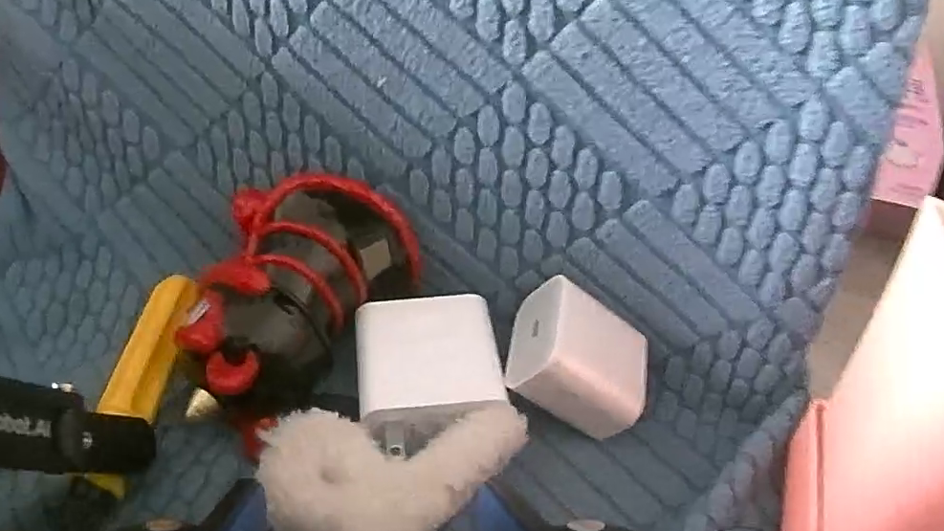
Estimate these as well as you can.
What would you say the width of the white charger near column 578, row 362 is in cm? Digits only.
5.1
